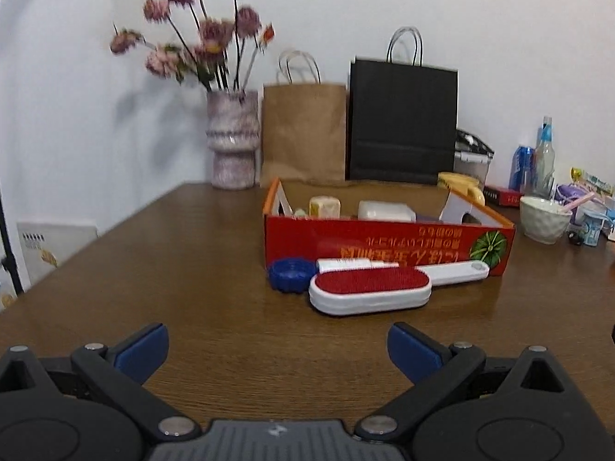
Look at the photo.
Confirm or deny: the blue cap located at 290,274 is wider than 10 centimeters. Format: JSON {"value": false}
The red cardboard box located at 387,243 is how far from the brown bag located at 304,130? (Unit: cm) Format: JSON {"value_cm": 49.7}
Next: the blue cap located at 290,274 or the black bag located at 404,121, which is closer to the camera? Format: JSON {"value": "blue cap"}
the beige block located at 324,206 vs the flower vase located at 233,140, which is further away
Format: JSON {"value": "flower vase"}
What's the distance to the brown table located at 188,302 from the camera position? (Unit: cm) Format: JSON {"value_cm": 35.1}
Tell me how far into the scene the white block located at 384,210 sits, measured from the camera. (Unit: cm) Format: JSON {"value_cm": 53.2}
